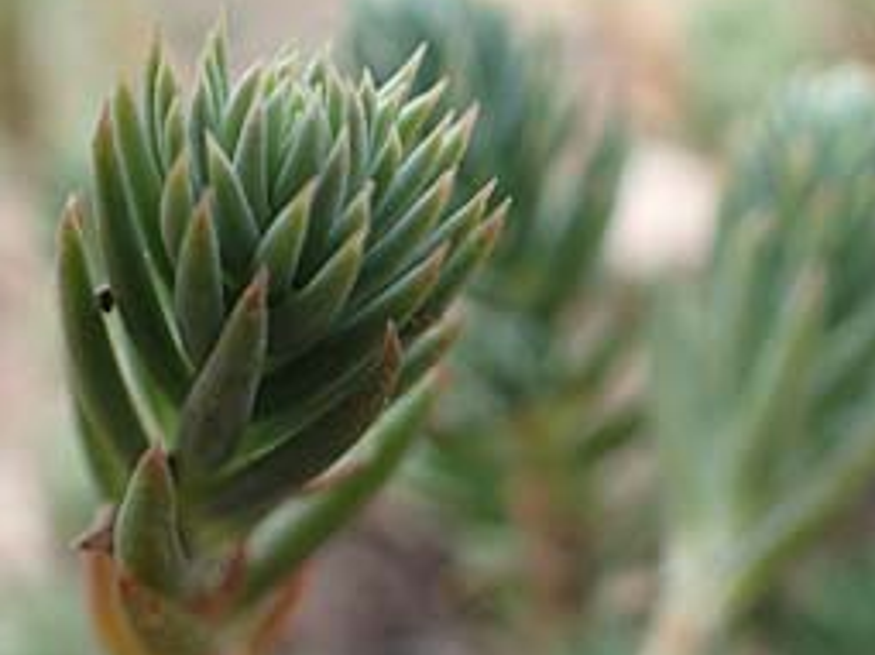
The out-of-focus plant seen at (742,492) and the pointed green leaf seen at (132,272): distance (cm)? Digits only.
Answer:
4.1
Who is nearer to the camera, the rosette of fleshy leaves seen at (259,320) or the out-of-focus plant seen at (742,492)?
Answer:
rosette of fleshy leaves
